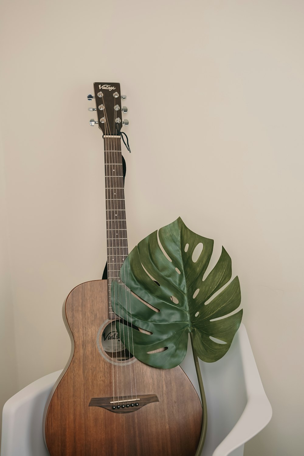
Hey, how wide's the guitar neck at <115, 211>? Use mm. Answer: 46 millimetres
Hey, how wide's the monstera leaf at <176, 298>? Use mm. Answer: 318 millimetres
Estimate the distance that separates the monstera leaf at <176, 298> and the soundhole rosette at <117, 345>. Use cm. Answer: 18.7 centimetres
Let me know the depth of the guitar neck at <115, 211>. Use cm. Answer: 116.2 centimetres
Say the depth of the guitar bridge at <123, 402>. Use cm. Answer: 102.0 centimetres
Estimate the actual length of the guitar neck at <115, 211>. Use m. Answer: 0.468 metres
